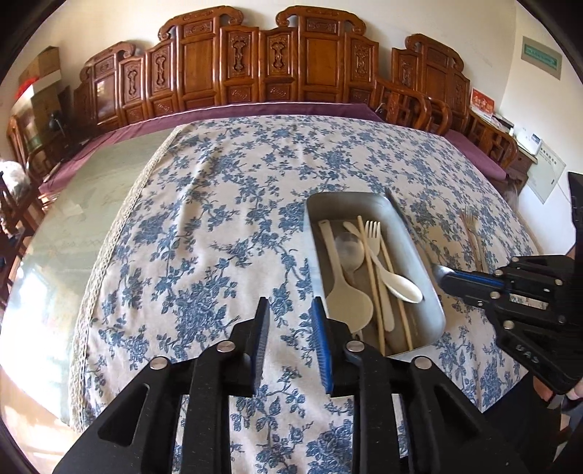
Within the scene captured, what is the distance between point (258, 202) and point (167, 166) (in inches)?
10.23

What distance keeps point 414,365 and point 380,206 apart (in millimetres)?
266

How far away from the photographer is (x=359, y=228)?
30.0 centimetres

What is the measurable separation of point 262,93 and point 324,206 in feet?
3.719

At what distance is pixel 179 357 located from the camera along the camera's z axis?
197 mm

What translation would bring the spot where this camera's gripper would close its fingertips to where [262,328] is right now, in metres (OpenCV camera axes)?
(-0.013, 0.002, -0.033)

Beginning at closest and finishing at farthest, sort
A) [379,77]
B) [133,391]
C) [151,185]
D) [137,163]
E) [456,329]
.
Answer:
1. [133,391]
2. [456,329]
3. [151,185]
4. [137,163]
5. [379,77]

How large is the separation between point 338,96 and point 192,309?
4.397ft

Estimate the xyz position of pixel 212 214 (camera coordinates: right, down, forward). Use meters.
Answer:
(-0.122, -0.052, 0.329)

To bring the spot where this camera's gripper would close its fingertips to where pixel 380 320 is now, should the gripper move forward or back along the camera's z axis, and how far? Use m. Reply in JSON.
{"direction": "forward", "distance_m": 0.097}

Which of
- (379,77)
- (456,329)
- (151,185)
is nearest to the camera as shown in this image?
(456,329)

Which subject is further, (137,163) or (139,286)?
(137,163)

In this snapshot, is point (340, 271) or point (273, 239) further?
point (273, 239)

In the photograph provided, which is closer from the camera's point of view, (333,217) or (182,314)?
(182,314)

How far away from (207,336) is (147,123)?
1323mm

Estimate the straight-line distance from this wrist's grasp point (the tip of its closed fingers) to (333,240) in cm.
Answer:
15.9

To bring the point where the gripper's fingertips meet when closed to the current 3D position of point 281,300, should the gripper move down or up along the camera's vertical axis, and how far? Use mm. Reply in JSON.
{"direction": "down", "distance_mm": 24}

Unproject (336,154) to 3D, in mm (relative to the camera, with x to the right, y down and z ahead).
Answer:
(100, -209, 462)

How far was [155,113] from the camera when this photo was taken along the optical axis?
3.336ft

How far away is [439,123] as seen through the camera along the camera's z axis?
2.556 feet

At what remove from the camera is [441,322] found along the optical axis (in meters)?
0.181

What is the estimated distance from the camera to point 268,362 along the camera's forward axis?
0.203 m

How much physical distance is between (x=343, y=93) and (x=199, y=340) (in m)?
1.385

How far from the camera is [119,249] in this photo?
279mm

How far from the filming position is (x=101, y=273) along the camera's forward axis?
0.821ft

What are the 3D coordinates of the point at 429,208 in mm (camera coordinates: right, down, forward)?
(266, -77, 368)

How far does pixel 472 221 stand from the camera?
35.7cm
